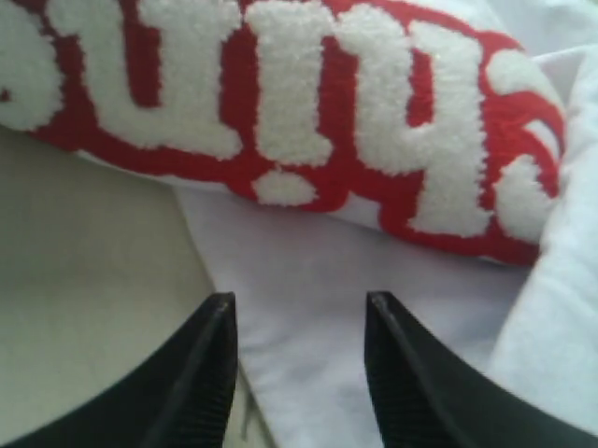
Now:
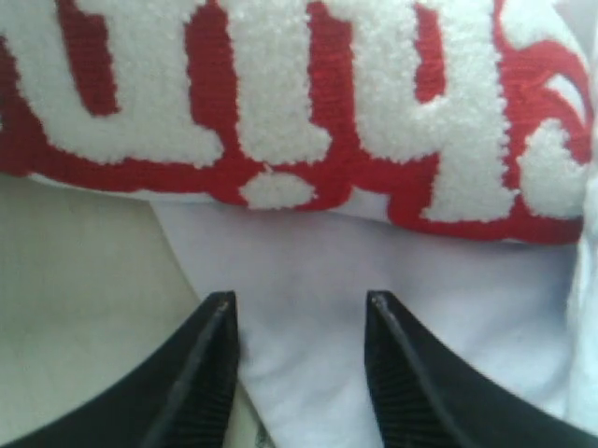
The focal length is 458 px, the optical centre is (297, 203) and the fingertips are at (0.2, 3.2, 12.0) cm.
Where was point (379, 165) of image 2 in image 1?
[372, 175]
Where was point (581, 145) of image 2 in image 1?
[552, 180]
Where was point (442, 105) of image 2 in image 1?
[429, 130]
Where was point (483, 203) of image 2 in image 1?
[461, 219]
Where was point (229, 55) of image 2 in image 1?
[255, 71]
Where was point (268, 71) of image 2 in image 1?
[285, 87]
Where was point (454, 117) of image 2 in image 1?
[439, 142]
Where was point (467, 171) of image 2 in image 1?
[448, 189]
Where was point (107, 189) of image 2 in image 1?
[141, 171]
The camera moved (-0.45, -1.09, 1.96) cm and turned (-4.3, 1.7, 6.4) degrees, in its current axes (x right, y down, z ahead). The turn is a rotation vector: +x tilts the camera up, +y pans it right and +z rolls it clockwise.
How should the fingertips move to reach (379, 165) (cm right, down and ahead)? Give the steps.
In image 1: (372, 175)
Lens distortion: small
With the camera's turn undone = (372, 175) rotated by (4.3, -1.7, -6.4) degrees = (353, 133)
Parallax in y = 133 - 165 = -32 px
Pixels from centre = 133 - 203 = -70 px
Depth = (focal length * move down - pixels from centre * move ahead) / parallax = (458 * (-1.09) - (-70) * 1.96) / (-32) = (-499.22 - (-137.2)) / (-32) = -362.02 / (-32) = 11.3 cm
Right of the camera = (x - centre x) * depth / focal length = (379 - 297) * 11.3 / 458 = 2.0 cm
Down from the camera = (y - centre y) * depth / focal length = (165 - 203) * 11.3 / 458 = -0.9 cm
Offset = (right, down, depth) - fingertips = (2.0, -0.9, 11.3) - (0.2, 3.2, 12.0) = (1.8, -4.1, -0.7) cm
Is that point where the fingertips would close? no
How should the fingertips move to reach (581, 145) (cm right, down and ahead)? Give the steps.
In image 1: (552, 180)
Lens distortion: small
With the camera's turn undone = (552, 180) rotated by (4.3, -1.7, -6.4) degrees = (531, 119)
Parallax in x = 531 - 581 = -50 px
Pixels from centre = 531 - 297 = 234 px
Depth = (focal length * move right - pixels from centre * move ahead) / parallax = (458 * (-0.45) - 234 * 1.96) / (-50) = (-206.1 - 458.64) / (-50) = -664.74 / (-50) = 13.3 cm
Right of the camera = (x - centre x) * depth / focal length = (581 - 297) * 13.3 / 458 = 8.2 cm
Down from the camera = (y - centre y) * depth / focal length = (145 - 203) * 13.3 / 458 = -1.7 cm
Offset = (right, down, depth) - fingertips = (8.2, -1.7, 13.3) - (0.2, 3.2, 12.0) = (8.0, -4.9, 1.3) cm
Is that point where the fingertips would close? no
